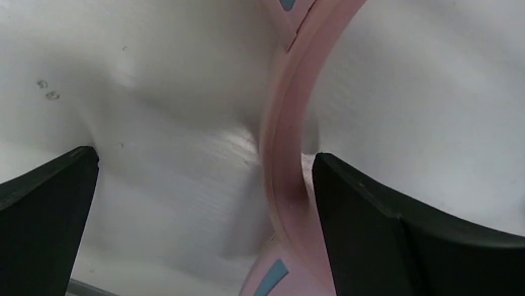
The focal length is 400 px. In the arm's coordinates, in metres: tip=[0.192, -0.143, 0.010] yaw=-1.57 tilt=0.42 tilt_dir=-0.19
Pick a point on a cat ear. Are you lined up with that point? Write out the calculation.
Cat ear: at (280, 294)
Spot straight below the gripper: (201, 150)
Error right in the image ≈ 0.030 m
Error up in the image ≈ -0.057 m
Image right, in the arm's axes = (cos(yaw), sin(yaw)) = (cos(-1.57), sin(-1.57)) = (0.001, -1.000)
Image up, in the arm's axes = (-sin(yaw), cos(yaw)) = (1.000, 0.001)
Move = error right × image right + error up × image up = 0.030 × (0.001, -1.000) + (-0.057) × (1.000, 0.001) = (-0.057, -0.030) m
Target = tip + move = (0.192, -0.143) + (-0.057, -0.030) = (0.135, -0.173) m
Distance to move = √((-0.057)² + (-0.030)²) = 0.064 m
Lined up (within 0.02 m)? 0.064 ≥ 0.02, so no
